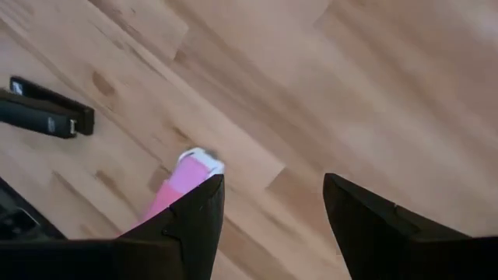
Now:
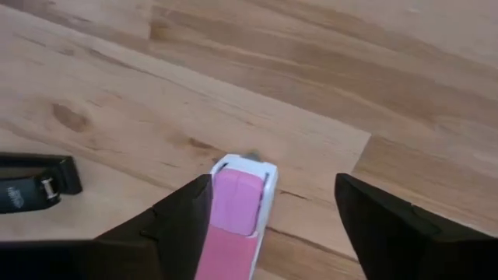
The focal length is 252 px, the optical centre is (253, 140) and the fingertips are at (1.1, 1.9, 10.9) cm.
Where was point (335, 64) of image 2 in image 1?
[276, 118]
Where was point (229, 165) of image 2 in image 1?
[195, 154]
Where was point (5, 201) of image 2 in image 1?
[43, 124]
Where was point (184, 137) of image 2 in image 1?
[173, 125]
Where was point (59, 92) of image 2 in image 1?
[102, 66]
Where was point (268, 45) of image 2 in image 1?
[241, 93]
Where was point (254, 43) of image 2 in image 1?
[234, 88]
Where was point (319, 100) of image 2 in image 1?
[261, 135]
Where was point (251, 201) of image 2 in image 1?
[197, 180]
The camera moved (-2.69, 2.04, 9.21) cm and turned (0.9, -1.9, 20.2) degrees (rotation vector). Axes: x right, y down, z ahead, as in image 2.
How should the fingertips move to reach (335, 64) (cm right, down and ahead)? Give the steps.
In image 1: (276, 118)
Lens distortion: small
Without the rotation = (276, 118) rotated by (-0.9, 1.9, -20.2) degrees = (276, 114)
Parallax in x = 276 - 335 = -59 px
Pixels from centre = 276 - 253 = 23 px
Depth = (focal length * move right - pixels from centre * move ahead) / parallax = (252 * (-2.69) - 23 * 9.21) / (-59) = (-677.88 - 211.83) / (-59) = -889.71 / (-59) = 15.1 cm
Right of the camera = (x - centre x) * depth / focal length = (335 - 253) * 15.1 / 252 = 4.9 cm
Down from the camera = (y - centre y) * depth / focal length = (64 - 140) * 15.1 / 252 = -4.6 cm
Offset = (right, down, depth) - fingertips = (4.9, -4.6, 15.1) - (1.1, 1.9, 10.9) = (3.8, -6.5, 4.2) cm
Would the fingertips close on that exact spot? no
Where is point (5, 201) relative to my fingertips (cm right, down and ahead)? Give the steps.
In image 1: (43, 124)
Lens distortion: small
Without the rotation = (43, 124) rotated by (-0.9, 1.9, -20.2) degrees = (64, 198)
Parallax in x = 64 - 5 = 59 px
Pixels from centre = 64 - 253 = -189 px
Depth = (focal length * move right - pixels from centre * move ahead) / parallax = (252 * (-2.69) - (-189) * 9.21) / 59 = (-677.88 - (-1740.69)) / 59 = 1062.81 / 59 = 18.0 cm
Right of the camera ~ -17.9 cm
Down from the camera ~ 4.4 cm
Offset = (right, down, depth) - fingertips = (-17.9, 4.4, 18.0) - (1.1, 1.9, 10.9) = (-19.0, 2.5, 7.1) cm
Would the fingertips close on that exact spot? no
